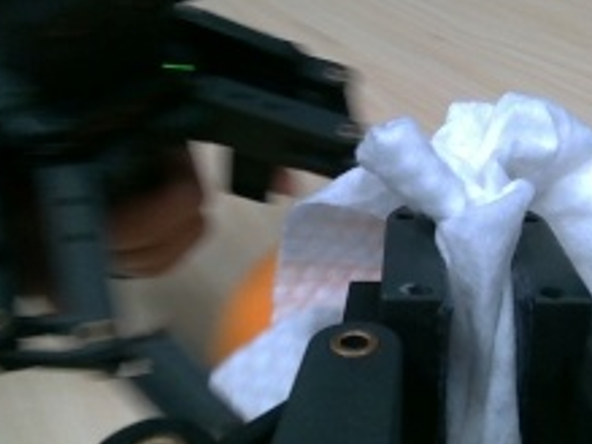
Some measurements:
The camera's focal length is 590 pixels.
Q: What's the range from the camera to the surface at (490, 169)?
A: 10.0 cm
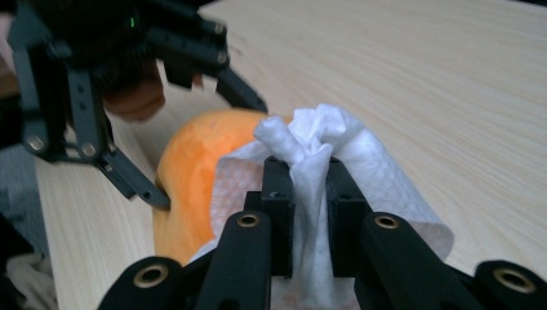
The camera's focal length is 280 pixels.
Q: What's the range from the camera to the surface at (370, 144)?
A: 11.6 cm
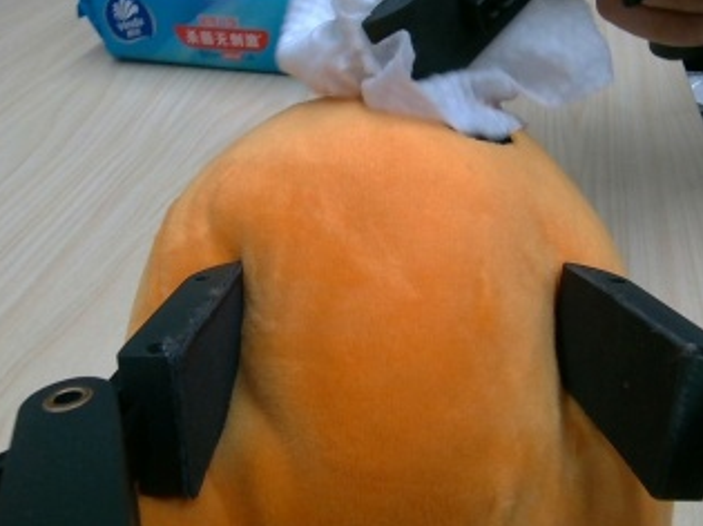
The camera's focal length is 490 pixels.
Q: What's the range from the camera to the toy at pixel (389, 330)?
A: 8.0 cm
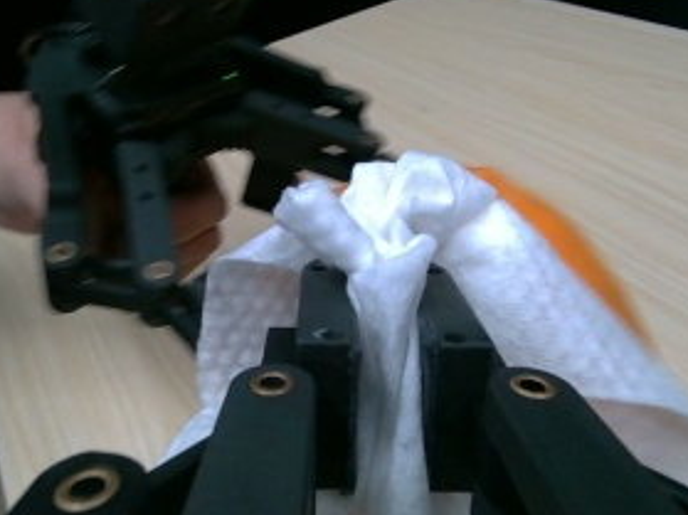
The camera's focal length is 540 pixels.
Q: What's the range from the camera to the crumpled white wet wipe at pixel (388, 225)?
A: 10.0 cm
